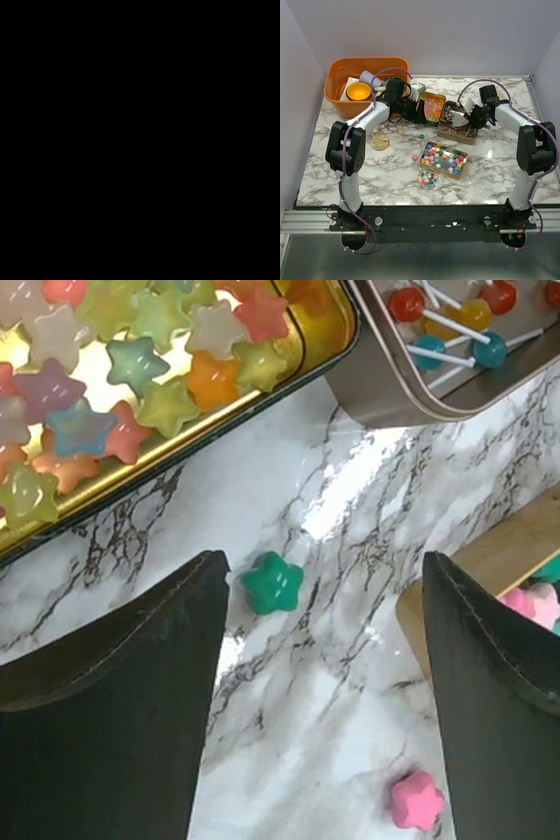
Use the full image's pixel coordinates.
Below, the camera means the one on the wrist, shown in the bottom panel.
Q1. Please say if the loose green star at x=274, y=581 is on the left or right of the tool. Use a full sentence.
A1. To line up with the loose green star at x=274, y=581, the gripper must shift left.

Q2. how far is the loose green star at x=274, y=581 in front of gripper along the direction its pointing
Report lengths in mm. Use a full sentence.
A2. The forward distance from the fingertips along the gripper's axis to the loose green star at x=274, y=581 is 41 mm.

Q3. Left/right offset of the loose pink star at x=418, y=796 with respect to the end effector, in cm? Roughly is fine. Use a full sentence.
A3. To line the gripper up with the loose pink star at x=418, y=796, it needs to move 4 cm right.

